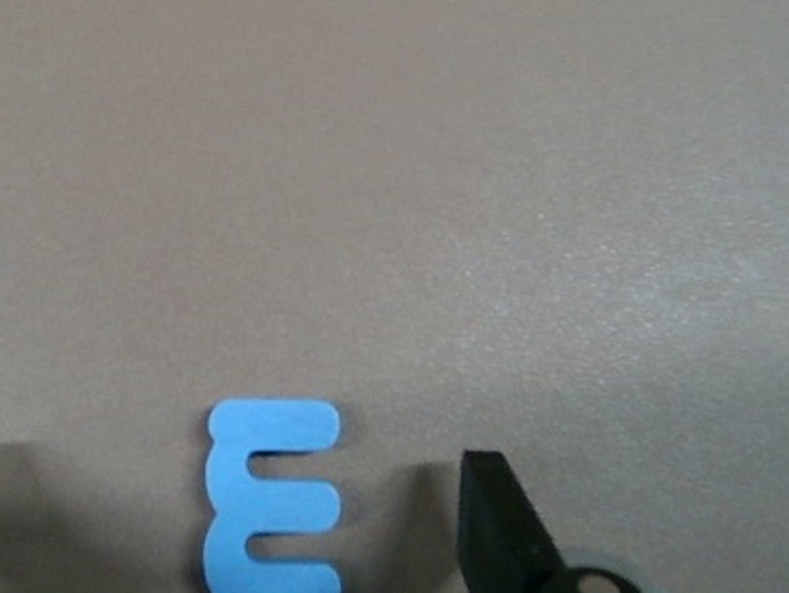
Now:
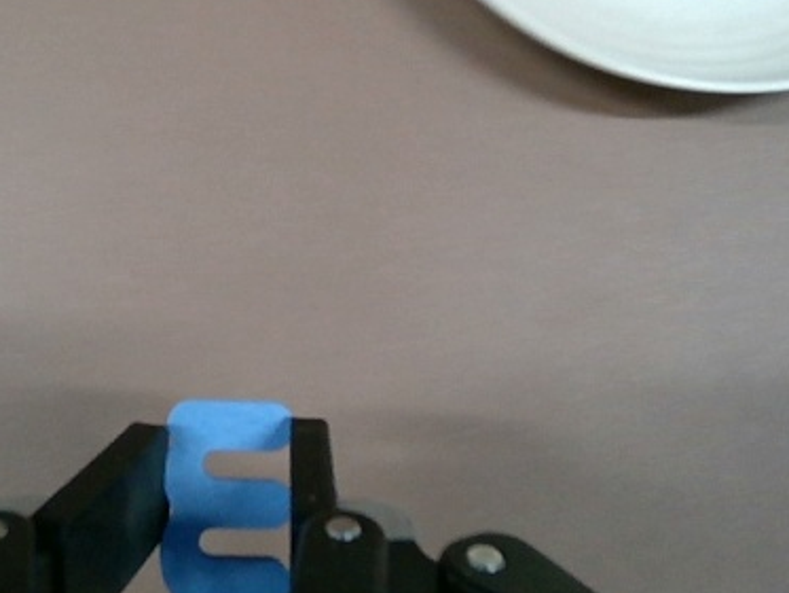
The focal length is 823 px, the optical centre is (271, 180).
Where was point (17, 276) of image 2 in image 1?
out of view
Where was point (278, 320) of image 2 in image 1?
out of view
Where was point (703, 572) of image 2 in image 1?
[367, 436]
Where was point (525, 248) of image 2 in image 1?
[65, 51]
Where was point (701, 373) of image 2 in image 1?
[323, 166]
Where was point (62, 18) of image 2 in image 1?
out of view
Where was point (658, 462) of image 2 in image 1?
[282, 295]
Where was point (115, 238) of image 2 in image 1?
out of view
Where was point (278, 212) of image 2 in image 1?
out of view
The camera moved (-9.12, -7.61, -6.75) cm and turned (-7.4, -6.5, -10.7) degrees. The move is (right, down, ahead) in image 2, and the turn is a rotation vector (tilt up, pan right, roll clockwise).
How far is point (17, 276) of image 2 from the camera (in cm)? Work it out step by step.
Match in image 1: out of view, so can't triangulate
Estimated depth ≈ 24.5 cm
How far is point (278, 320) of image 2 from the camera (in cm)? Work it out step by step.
Match in image 1: out of view, so can't triangulate
Estimated depth ≈ 24.0 cm
